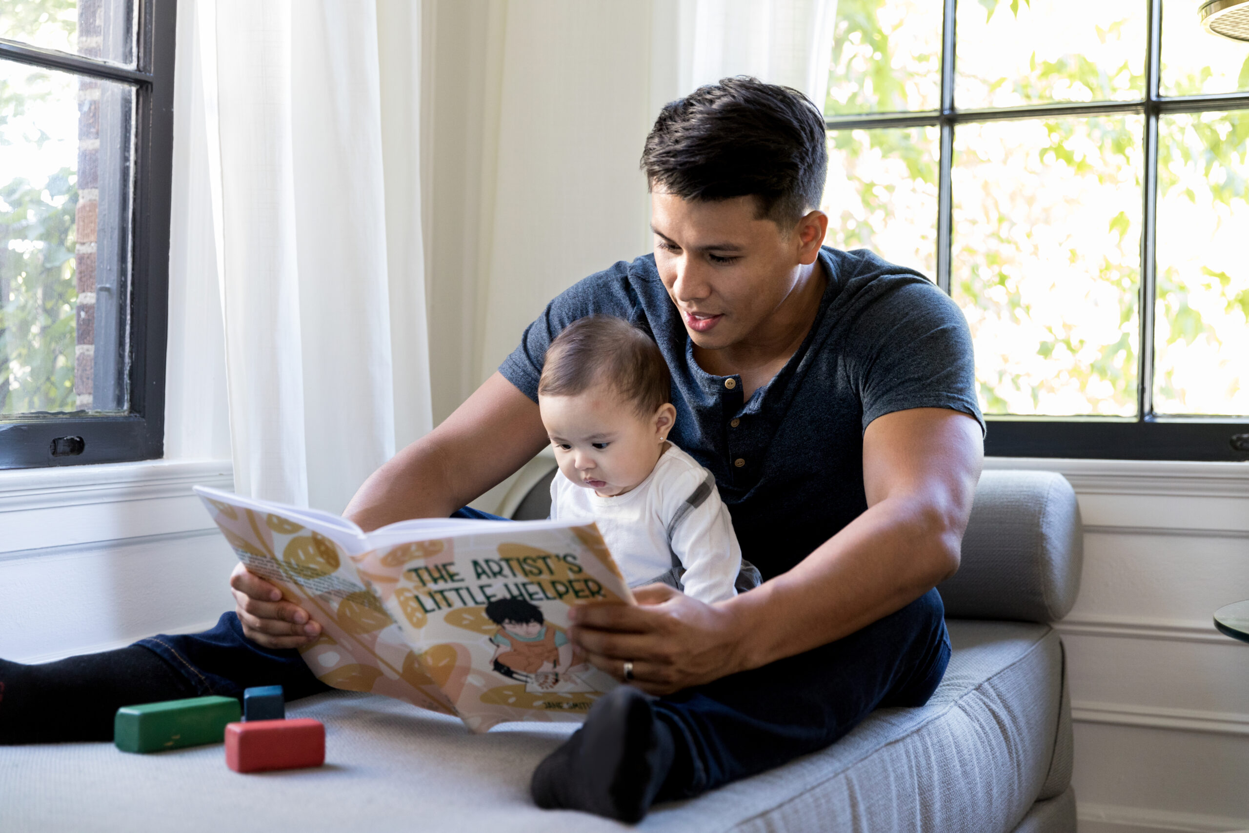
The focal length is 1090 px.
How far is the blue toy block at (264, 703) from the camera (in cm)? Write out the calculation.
Opposite edges: (243, 703), (284, 703)
Actual size ≈ 4.1 cm
Apparent size = 284 - 243 = 41 px
Depth = focal length × actual size / apparent size = 1090 × 4.1 / 41 = 109.0 cm
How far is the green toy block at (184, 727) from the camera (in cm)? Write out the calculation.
Opposite edges: (114, 732), (240, 717)
Actual size ≈ 12.7 cm
Apparent size = √((240 - 114)² + (732 - 717)²) = 127 px
Depth = focal length × actual size / apparent size = 1090 × 12.7 / 127 = 109.0 cm
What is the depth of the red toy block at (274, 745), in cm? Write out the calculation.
Opposite edges: (225, 748), (324, 741)
Actual size ≈ 9.3 cm
Apparent size = √((324 - 225)² + (748 - 741)²) = 99 px
Depth = focal length × actual size / apparent size = 1090 × 9.3 / 99 = 102.4 cm
